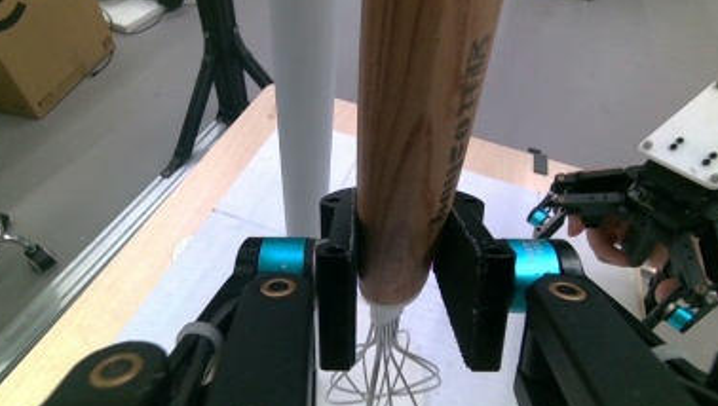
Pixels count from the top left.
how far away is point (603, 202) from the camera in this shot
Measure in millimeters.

It's roughly 343 mm from the lens.

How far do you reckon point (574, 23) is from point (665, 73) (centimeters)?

Estimated: 53.0 cm.

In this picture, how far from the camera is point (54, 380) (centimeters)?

I'd say 37.4 cm.

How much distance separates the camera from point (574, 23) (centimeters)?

Roughly 224.0 cm.

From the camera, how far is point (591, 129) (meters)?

Estimated at 1.656 m.

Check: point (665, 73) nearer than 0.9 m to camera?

No.

